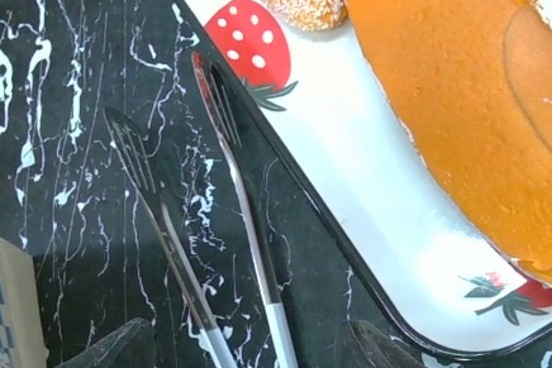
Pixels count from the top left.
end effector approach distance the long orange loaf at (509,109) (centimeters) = 10
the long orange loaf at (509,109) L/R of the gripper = right
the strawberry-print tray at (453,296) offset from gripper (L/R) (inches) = 4 to the right
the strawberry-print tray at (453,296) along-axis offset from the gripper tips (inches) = 3
